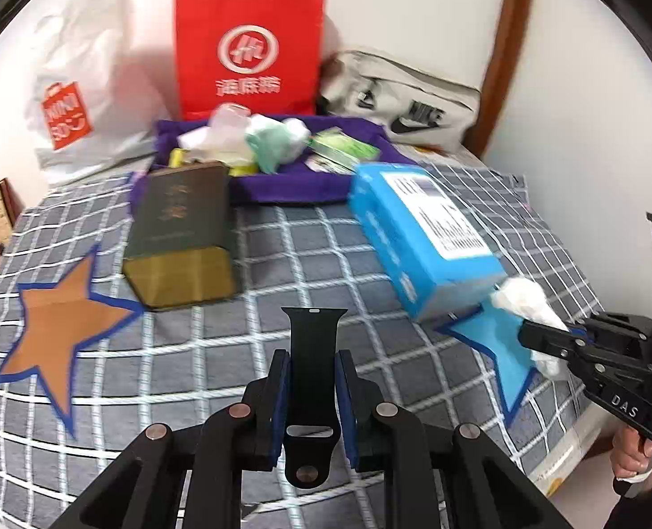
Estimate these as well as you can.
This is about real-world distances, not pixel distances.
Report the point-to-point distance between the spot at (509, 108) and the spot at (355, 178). Around 24.6in
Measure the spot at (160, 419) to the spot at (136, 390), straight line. Around 1.1in
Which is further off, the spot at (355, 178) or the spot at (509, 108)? The spot at (509, 108)
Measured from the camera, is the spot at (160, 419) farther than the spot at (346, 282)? No
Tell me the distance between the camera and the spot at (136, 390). Around 5.5in
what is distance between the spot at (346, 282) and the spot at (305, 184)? Around 4.4in
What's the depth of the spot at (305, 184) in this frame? Around 10.7in
